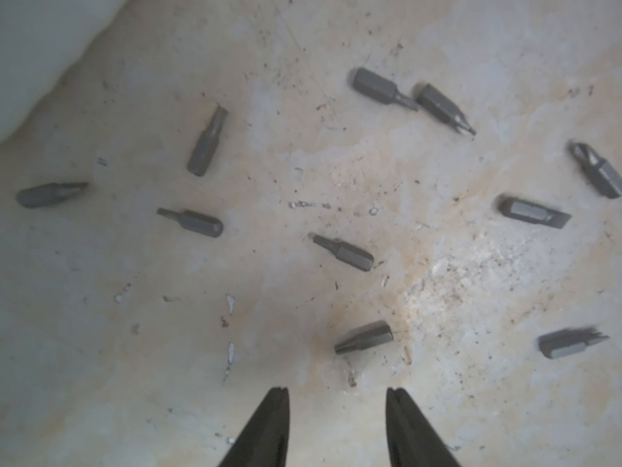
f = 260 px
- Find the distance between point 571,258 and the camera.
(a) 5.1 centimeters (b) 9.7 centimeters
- (b)
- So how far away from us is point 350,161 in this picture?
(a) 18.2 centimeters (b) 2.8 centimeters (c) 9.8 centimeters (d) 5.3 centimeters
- (c)
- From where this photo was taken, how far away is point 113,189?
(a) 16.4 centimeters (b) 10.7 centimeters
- (b)
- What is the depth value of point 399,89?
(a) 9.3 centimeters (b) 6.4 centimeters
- (a)
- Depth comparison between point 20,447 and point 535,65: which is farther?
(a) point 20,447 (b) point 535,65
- (a)
